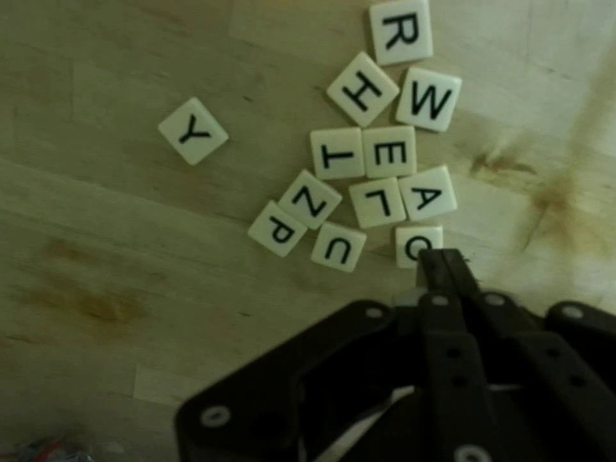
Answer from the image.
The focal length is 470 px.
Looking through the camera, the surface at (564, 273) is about 187 mm away.
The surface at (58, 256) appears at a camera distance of 216 mm.
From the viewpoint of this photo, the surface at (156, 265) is 211 mm away.
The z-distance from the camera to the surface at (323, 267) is 201 mm.
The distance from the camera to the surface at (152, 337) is 232 mm.
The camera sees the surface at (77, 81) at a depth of 177 mm.
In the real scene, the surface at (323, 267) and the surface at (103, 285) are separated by 100 mm, point to point.
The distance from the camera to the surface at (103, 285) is 221 mm.
